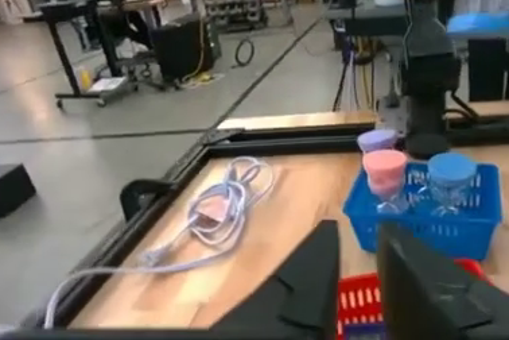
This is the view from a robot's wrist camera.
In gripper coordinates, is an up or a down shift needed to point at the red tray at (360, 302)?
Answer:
down
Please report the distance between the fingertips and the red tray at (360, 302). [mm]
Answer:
266 millimetres
